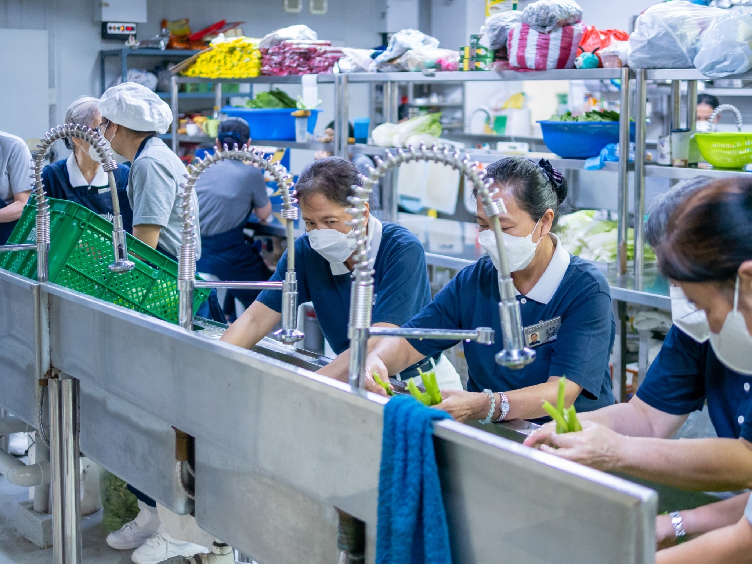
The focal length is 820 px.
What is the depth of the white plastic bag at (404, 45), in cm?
464.5
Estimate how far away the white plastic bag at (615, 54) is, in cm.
365.0
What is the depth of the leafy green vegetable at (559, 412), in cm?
128.1
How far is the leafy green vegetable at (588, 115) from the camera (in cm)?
405.1
